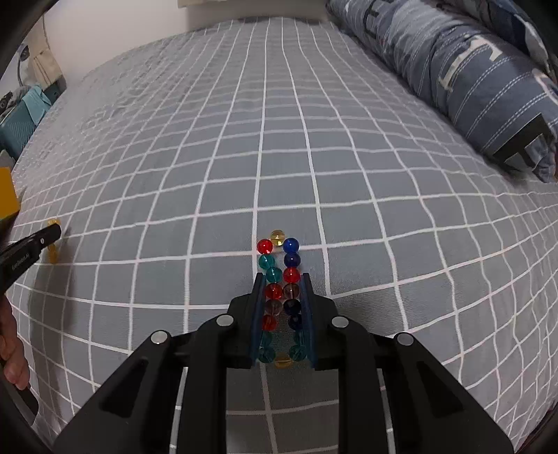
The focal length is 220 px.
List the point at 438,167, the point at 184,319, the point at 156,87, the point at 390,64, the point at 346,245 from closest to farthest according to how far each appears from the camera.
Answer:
1. the point at 184,319
2. the point at 346,245
3. the point at 438,167
4. the point at 156,87
5. the point at 390,64

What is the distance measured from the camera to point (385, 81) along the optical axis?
360 mm

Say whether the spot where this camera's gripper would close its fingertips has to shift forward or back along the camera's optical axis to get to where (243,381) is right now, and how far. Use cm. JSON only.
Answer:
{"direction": "back", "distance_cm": 2.3}

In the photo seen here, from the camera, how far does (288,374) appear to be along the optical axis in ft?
0.358

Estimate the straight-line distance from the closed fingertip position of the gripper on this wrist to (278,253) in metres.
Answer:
0.024

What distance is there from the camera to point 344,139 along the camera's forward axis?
22.1cm

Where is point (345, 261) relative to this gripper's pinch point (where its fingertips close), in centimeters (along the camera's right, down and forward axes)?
(4.1, -1.2, 1.6)

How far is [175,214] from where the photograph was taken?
0.551ft

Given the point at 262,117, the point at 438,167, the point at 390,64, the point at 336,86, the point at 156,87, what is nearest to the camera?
the point at 438,167

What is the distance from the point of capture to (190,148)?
220mm

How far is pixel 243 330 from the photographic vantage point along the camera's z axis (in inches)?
2.71

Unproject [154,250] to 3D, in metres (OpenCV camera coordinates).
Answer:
(-0.105, 0.019, 0.150)

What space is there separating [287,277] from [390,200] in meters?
0.119

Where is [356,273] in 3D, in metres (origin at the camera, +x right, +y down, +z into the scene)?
(0.050, 0.032, 0.140)

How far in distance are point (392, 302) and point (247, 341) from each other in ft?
0.356

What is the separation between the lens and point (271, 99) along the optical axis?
284 millimetres

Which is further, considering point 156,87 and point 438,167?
point 156,87

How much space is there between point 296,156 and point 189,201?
11.0cm

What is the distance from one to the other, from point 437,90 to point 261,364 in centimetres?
48.4

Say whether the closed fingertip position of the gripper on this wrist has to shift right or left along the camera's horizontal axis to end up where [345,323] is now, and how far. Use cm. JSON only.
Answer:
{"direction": "right", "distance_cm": 2.1}

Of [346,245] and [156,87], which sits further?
[156,87]

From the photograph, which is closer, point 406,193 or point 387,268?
point 387,268

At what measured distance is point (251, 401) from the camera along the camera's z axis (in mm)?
99

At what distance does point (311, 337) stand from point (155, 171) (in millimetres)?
225

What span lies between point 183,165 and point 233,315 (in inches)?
7.26

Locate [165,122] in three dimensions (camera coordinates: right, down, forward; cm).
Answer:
(-18.1, -15.8, 26.2)

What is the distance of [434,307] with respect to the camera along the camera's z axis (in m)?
0.121
